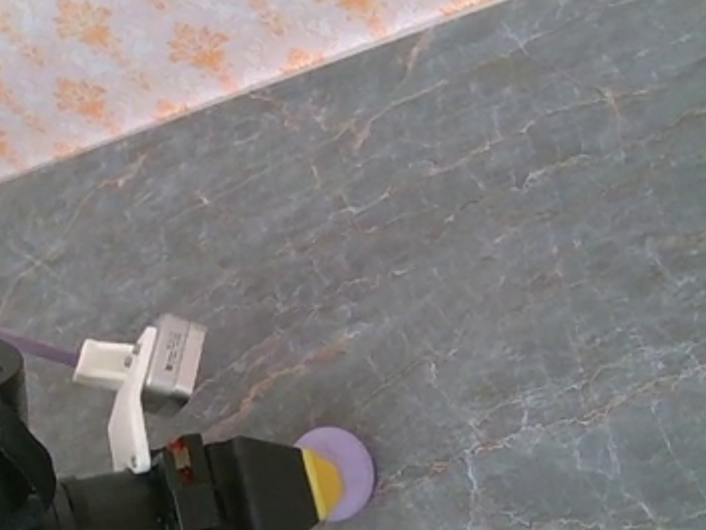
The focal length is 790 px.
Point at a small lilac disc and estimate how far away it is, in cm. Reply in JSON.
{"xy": [358, 474], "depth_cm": 42.2}
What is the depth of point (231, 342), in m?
0.534
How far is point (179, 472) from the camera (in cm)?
34.1
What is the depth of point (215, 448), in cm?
36.0
